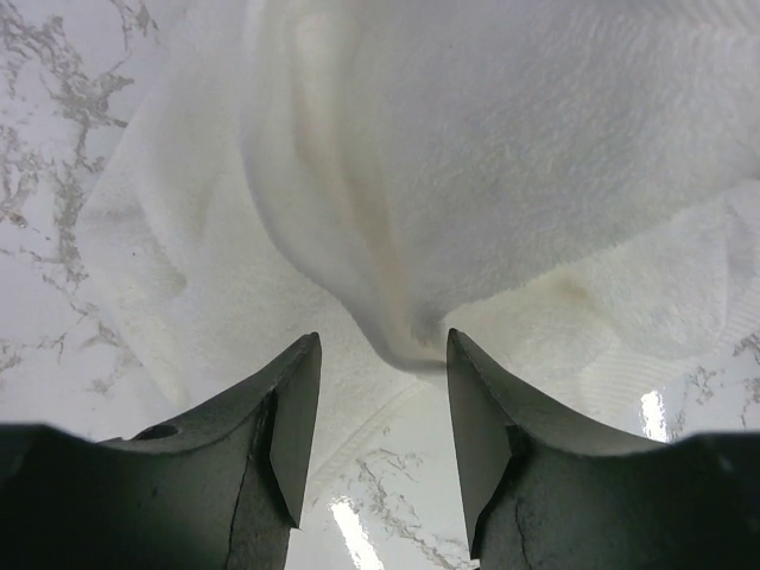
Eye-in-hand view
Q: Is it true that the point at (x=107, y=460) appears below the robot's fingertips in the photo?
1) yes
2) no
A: 1
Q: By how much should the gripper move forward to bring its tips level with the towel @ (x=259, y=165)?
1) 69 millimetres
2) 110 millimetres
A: 2
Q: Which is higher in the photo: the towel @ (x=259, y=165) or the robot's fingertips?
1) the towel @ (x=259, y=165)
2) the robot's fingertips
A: 1
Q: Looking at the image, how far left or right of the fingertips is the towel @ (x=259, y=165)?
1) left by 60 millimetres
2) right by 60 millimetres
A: 1
